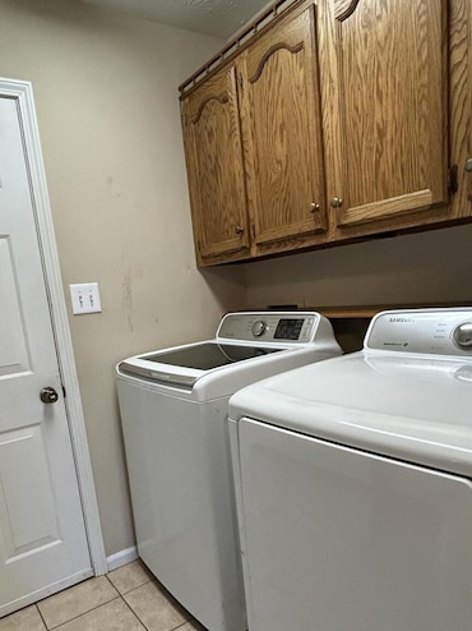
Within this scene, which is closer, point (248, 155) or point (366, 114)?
point (366, 114)

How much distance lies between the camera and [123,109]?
193 cm

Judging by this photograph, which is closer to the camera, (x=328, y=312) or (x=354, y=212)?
(x=354, y=212)

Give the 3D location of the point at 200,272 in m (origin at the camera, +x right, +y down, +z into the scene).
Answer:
(-0.19, -0.20, 2.17)

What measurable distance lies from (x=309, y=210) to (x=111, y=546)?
5.50 ft

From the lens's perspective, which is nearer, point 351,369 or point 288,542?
point 288,542

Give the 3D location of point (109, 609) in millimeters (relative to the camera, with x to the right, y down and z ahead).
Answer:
(-517, 1200, 1557)

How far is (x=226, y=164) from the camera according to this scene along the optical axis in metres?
1.90

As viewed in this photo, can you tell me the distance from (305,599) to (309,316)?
1035 millimetres

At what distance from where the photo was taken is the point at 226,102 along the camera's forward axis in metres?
1.86

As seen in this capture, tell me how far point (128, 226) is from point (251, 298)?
0.79m

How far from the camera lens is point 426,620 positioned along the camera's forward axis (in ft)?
2.20

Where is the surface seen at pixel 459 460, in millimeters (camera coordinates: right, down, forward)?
(321, 216, 638)

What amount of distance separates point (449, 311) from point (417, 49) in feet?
2.25

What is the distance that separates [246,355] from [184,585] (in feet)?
3.04

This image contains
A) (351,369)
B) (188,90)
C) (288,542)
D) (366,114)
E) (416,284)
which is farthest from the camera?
(188,90)

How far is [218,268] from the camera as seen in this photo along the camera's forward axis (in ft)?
7.39

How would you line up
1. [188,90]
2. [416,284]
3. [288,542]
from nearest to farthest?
[288,542] < [416,284] < [188,90]

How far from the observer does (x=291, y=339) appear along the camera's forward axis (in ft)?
5.62

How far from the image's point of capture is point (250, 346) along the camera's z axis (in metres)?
1.82

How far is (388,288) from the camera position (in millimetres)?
1794

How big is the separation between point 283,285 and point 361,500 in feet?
5.04

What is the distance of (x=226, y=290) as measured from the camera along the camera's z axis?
7.52 feet
